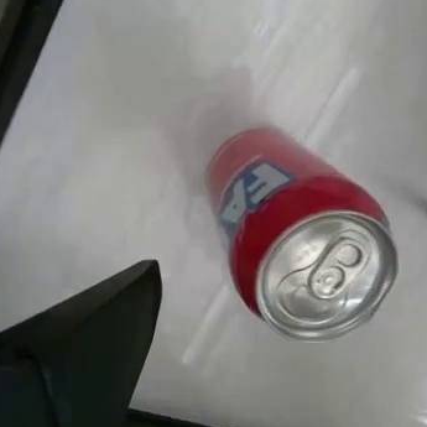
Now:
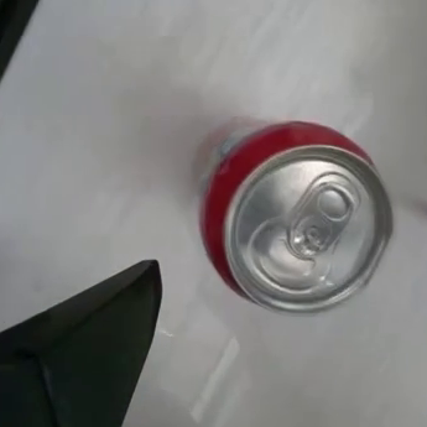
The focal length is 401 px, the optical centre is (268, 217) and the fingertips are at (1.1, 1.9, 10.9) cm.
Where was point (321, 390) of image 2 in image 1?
[315, 361]
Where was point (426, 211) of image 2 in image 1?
[421, 203]
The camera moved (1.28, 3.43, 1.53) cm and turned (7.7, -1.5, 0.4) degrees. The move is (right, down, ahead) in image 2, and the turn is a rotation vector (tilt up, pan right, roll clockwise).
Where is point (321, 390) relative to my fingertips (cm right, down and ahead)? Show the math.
In image 1: (315, 361)
Lens distortion: small
With the camera's turn undone = (315, 361) rotated by (-7.7, 1.5, -0.4) degrees = (330, 426)
Disparity in y = 426 - 390 = 36 px
Pixels from centre = 426 - 217 = 209 px
Depth = (focal length * move down - pixels from centre * move ahead) / disparity = (401 * 3.43 - 209 * 1.53) / 36 = (1375.43 - 319.77) / 36 = 1055.66 / 36 = 29.3 cm
Right of the camera = (x - centre x) * depth / focal length = (321 - 268) * 29.3 / 401 = 3.9 cm
Down from the camera = (y - centre y) * depth / focal length = (390 - 217) * 29.3 / 401 = 12.6 cm
From the fingertips = (right, down, depth) - fingertips = (3.9, 12.6, 29.3) - (1.1, 1.9, 10.9) = (2.8, 10.7, 18.4) cm
Between the fingers? no
